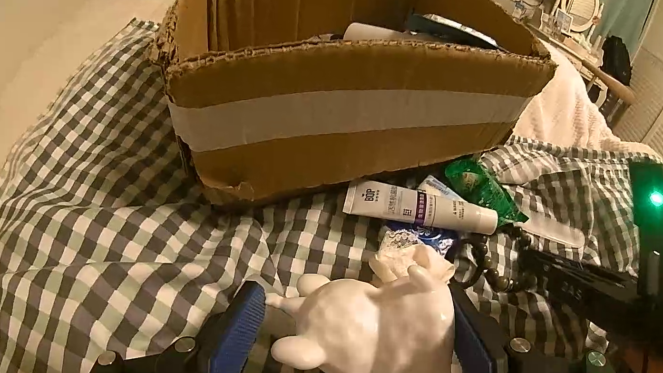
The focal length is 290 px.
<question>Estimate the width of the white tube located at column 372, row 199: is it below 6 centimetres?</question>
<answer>yes</answer>
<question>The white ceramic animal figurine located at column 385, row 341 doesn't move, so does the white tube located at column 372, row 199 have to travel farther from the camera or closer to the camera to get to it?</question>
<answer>closer</answer>
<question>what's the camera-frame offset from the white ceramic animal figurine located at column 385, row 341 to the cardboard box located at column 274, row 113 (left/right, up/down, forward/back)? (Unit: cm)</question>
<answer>4.9 centimetres left, 9.1 centimetres up, 3.5 centimetres forward</answer>
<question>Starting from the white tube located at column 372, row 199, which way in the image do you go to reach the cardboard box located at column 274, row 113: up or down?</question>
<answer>up</answer>
